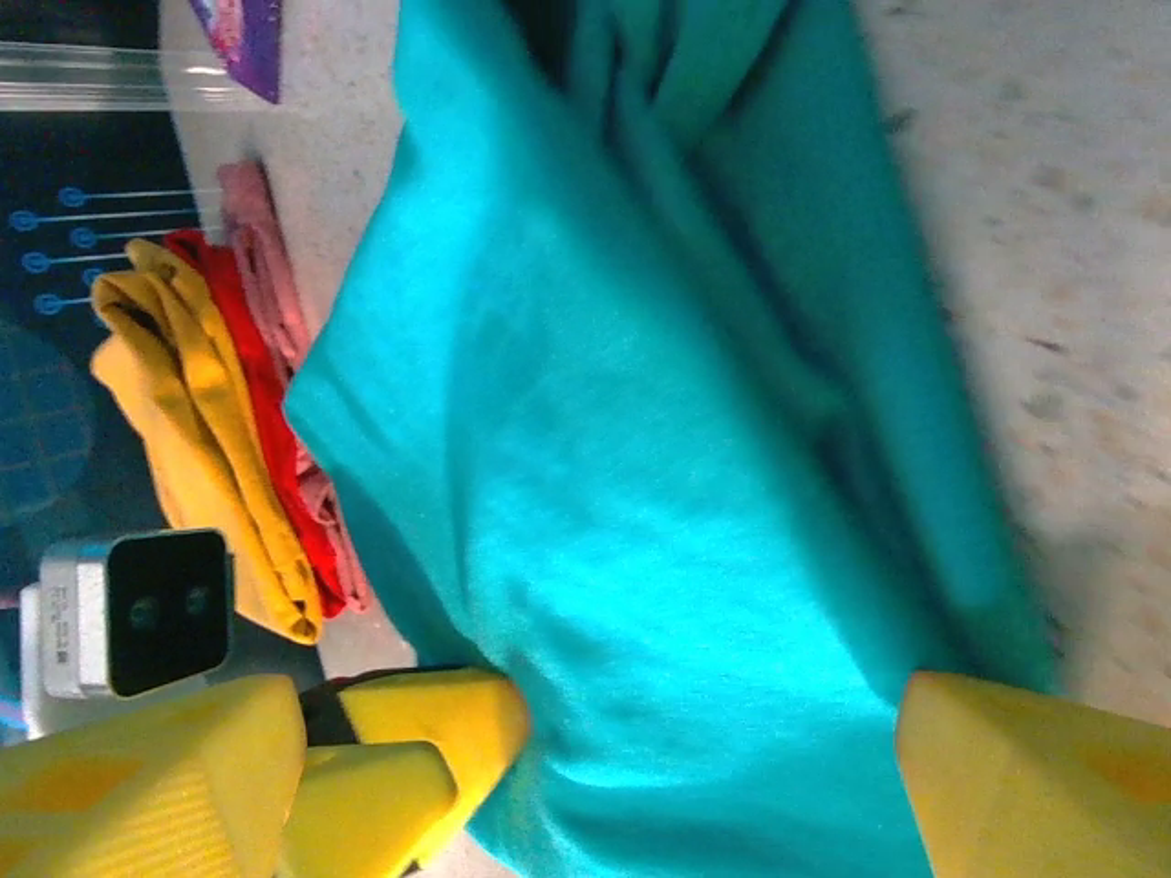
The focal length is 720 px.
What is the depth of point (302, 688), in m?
0.70
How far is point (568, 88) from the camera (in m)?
0.12
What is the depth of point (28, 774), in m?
0.07
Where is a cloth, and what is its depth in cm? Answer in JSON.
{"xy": [169, 366], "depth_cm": 34.8}
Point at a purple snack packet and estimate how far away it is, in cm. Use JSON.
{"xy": [229, 35], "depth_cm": 30.3}
